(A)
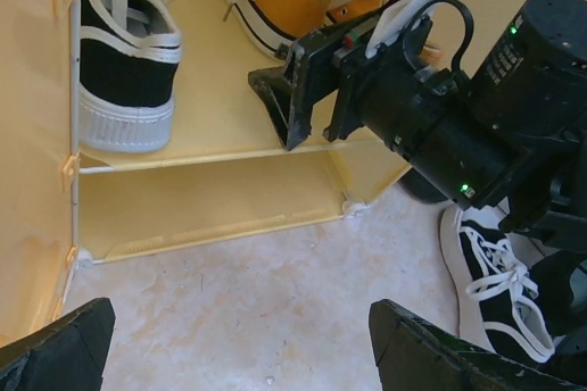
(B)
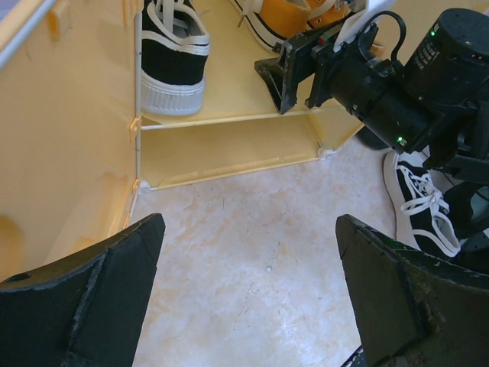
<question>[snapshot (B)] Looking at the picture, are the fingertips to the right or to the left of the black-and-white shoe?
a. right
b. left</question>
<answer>b</answer>
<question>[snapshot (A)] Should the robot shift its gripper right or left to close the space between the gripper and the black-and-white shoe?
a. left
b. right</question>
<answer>b</answer>
